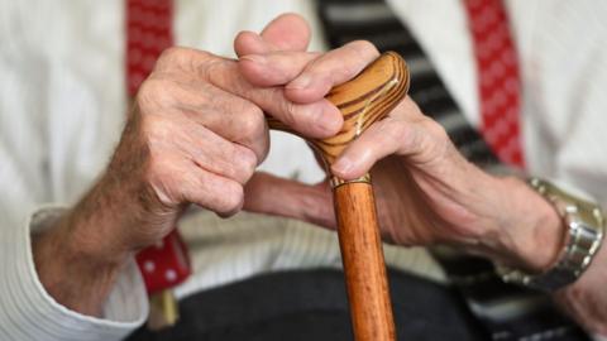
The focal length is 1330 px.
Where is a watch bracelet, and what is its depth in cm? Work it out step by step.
Location: (573, 244)
Edges: (543, 289), (583, 200)
Size in the image = sqrt((583 - 543)^2 + (289 - 200)^2) = 98 px
Real size ≈ 5.3 cm
Depth = focal length * real size / size in the image = 1330 * 5.3 / 98 = 71.9 cm
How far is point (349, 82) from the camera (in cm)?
59.8
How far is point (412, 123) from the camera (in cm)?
62.1
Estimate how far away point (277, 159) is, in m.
0.779
